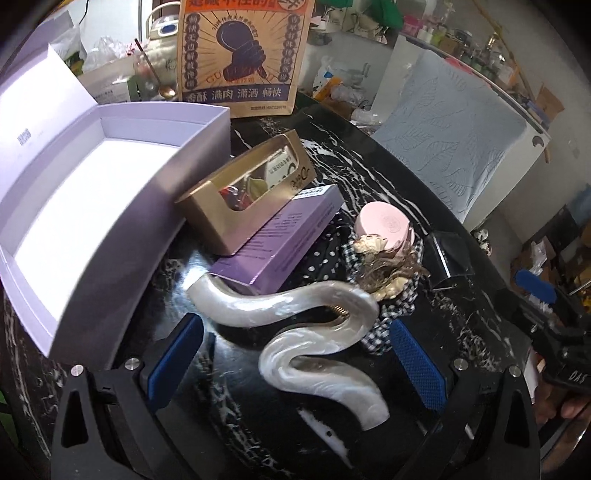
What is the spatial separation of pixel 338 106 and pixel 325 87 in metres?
0.286

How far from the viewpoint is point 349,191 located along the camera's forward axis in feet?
0.699

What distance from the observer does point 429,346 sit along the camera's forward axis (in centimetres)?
7.7

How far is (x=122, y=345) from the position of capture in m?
0.109

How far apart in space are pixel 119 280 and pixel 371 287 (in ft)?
0.489

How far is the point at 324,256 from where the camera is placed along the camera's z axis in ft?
0.463

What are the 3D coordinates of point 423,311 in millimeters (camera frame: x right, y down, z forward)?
(104, 50, 157)

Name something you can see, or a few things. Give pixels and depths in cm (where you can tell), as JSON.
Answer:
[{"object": "gold window box", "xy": [240, 199]}, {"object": "black marble table", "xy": [462, 332], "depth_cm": 15.1}, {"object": "pearly white S-shaped hair clip", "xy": [314, 338], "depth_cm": 9.9}, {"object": "open lilac gift box", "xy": [92, 192]}, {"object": "purple carton", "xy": [281, 240], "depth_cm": 12.0}, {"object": "checked scrunchie", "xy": [392, 314]}]

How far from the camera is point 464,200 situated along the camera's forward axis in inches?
22.35

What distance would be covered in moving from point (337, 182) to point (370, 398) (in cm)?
18.9

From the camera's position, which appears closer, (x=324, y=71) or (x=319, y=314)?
(x=319, y=314)

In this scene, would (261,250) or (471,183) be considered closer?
(261,250)

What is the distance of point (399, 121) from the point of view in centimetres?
61.9

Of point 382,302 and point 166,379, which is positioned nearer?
point 166,379

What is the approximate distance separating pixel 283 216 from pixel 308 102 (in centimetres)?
29.1

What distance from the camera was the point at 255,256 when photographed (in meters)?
0.119

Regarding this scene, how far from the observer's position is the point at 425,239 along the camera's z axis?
0.170 metres

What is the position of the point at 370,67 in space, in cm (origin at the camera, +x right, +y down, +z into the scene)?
(68.8, -164.9, 147.1)
